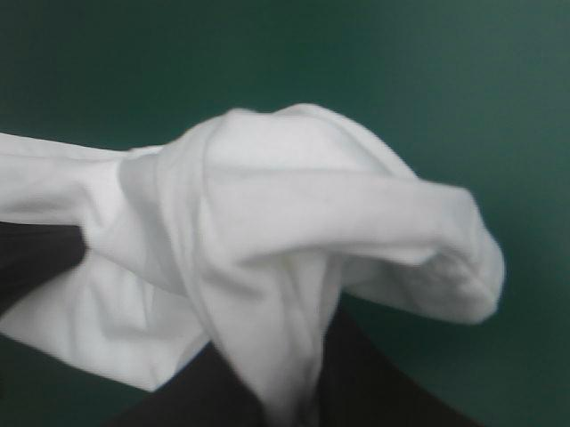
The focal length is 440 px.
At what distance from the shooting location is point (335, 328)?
9.0 cm

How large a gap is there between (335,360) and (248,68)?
0.19 m

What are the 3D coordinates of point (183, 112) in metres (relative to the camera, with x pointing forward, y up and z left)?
(0.252, 0.046, 0.057)

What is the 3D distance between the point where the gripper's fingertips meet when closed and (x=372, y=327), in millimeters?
98

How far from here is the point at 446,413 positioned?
0.06 m

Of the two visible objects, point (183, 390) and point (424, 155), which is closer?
point (183, 390)

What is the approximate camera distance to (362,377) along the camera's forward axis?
0.07 m

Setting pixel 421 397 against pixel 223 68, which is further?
pixel 223 68

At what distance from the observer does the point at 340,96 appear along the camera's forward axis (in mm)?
214

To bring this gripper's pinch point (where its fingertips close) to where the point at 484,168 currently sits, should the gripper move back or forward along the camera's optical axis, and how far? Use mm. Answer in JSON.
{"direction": "forward", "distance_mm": 64}

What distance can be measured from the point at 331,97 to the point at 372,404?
170 mm

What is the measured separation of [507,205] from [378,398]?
0.466 ft

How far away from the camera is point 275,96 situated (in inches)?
9.00

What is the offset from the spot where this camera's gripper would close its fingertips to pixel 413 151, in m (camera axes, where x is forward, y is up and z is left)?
(0.078, 0.051, -0.057)

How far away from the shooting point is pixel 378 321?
205mm

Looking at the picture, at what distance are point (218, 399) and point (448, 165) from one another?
15.7cm

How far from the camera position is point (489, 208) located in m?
0.19

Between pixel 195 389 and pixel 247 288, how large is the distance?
0.02 m

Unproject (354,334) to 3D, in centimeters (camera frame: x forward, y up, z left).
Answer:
(8.9, -2.9, -1.4)

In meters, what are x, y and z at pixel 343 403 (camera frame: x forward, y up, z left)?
(0.065, -0.031, -0.009)

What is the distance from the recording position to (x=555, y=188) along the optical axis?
176 mm

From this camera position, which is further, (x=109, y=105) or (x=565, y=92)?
(x=109, y=105)

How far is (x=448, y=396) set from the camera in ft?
0.63

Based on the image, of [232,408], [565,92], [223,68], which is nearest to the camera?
[232,408]

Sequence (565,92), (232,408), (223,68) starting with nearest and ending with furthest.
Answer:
(232,408), (565,92), (223,68)

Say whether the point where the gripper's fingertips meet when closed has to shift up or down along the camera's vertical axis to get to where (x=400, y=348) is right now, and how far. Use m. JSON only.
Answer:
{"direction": "down", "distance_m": 0.039}
